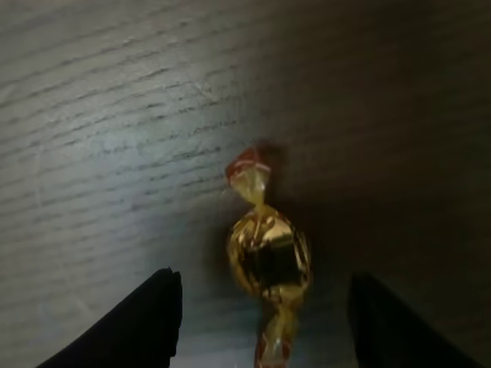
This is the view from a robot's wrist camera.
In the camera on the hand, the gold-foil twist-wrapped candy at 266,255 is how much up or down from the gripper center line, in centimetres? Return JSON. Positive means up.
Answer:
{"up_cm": 0.5}
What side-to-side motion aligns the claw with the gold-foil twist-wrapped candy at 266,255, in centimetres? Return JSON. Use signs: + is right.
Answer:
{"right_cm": -0.1}
